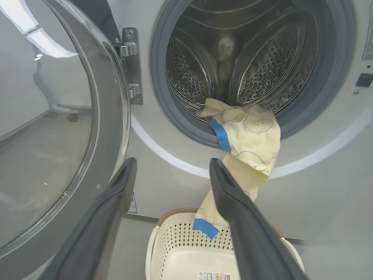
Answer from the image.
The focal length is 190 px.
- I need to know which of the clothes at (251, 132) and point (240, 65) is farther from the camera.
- Point (240, 65) is farther.
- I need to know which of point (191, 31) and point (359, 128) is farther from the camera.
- Point (191, 31) is farther.
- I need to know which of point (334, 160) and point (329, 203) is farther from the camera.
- Point (329, 203) is farther.
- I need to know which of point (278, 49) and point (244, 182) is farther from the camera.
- Point (278, 49) is farther.
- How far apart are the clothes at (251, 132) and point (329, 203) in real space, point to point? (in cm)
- About 27.8cm, straight-line.
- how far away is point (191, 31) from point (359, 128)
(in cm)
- 51.3cm or so.
